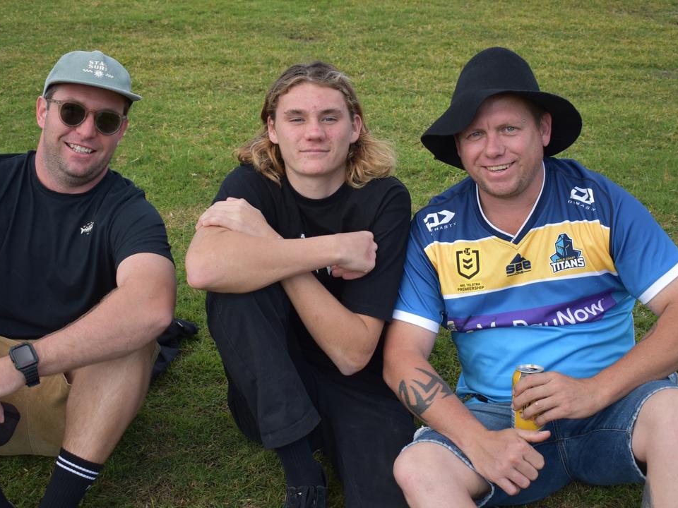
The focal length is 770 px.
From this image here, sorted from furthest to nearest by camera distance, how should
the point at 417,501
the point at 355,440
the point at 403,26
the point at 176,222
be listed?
the point at 403,26
the point at 176,222
the point at 355,440
the point at 417,501

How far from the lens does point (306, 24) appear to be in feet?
48.0

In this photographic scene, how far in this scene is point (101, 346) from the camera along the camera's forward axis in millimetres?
3316

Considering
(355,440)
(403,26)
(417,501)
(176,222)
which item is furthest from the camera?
(403,26)

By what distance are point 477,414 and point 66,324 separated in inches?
82.6

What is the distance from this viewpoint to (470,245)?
11.7 ft

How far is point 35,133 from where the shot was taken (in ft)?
30.1

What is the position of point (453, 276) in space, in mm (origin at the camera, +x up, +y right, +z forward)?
(-106, 527, 3559)

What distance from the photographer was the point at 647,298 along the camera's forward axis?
336 centimetres

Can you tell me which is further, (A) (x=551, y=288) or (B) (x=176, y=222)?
(B) (x=176, y=222)

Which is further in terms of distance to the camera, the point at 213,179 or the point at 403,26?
the point at 403,26

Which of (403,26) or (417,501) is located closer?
(417,501)

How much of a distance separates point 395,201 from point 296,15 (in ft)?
40.4

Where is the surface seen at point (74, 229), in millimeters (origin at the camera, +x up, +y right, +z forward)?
(124, -1344, 3850)

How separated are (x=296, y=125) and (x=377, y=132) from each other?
18.1 ft

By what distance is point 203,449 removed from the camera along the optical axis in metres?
4.15

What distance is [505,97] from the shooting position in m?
3.53

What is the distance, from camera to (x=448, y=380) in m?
4.76

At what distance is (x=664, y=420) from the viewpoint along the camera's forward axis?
3049 millimetres

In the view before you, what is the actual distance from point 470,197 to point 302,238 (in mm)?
828

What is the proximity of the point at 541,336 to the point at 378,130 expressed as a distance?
6.08 metres

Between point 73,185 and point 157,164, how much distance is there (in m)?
4.39

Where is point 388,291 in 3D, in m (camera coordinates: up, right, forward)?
(-0.17, 0.23, 3.56)
